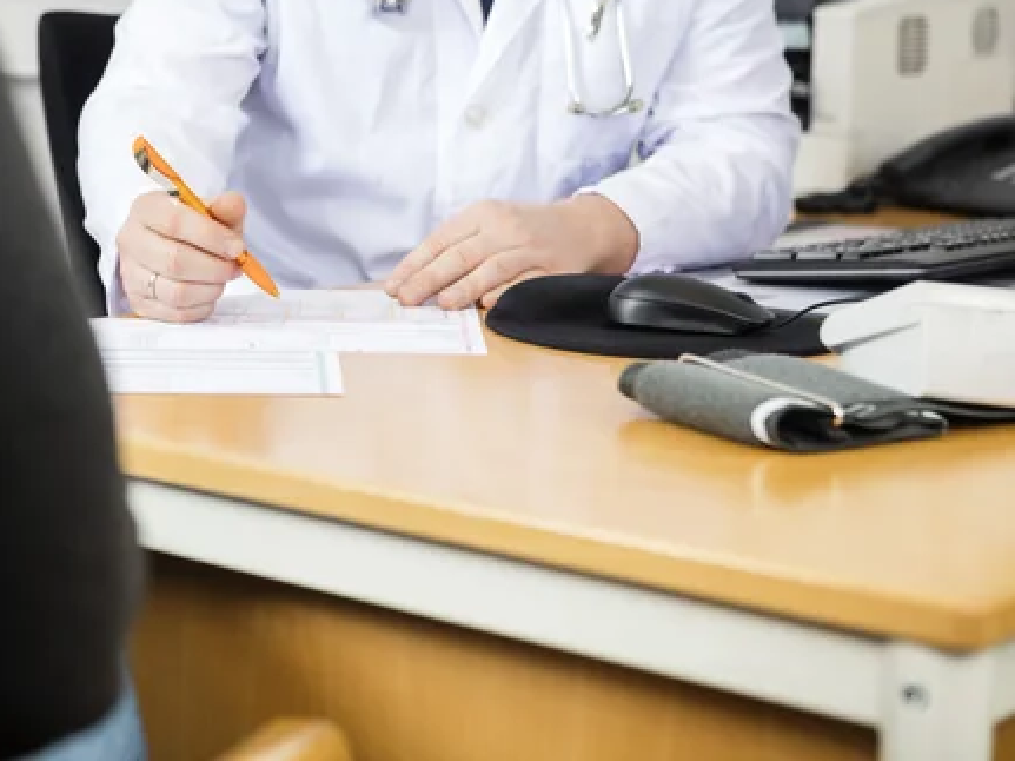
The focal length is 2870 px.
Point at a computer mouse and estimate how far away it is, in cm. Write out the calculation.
Location: (684, 307)
Edges: (608, 298), (773, 316)
Apparent span = √((773 - 608)² + (316 - 298)²) = 166 px
Real span ≈ 10.7 cm
Depth = focal length · real span / apparent span = 2870 · 10.7 / 166 = 185.0 cm
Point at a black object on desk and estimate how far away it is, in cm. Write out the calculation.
Location: (608, 338)
Edges: (491, 309), (825, 349)
Apparent span = √((825 - 491)² + (349 - 309)²) = 336 px
Real span ≈ 22.6 cm
Depth = focal length · real span / apparent span = 2870 · 22.6 / 336 = 193.0 cm
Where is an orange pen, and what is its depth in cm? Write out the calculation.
Location: (194, 203)
Edges: (135, 142), (276, 295)
Apparent span = √((276 - 135)² + (295 - 142)²) = 208 px
Real span ≈ 14.7 cm
Depth = focal length · real span / apparent span = 2870 · 14.7 / 208 = 202.8 cm
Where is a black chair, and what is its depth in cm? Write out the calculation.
Location: (62, 114)
Edges: (69, 12), (95, 314)
Apparent span = √((95 - 69)² + (314 - 12)²) = 303 px
Real span ≈ 24.5 cm
Depth = focal length · real span / apparent span = 2870 · 24.5 / 303 = 232.1 cm
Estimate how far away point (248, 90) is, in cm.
235.2
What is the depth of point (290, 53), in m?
2.32
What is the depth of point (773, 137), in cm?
234.8
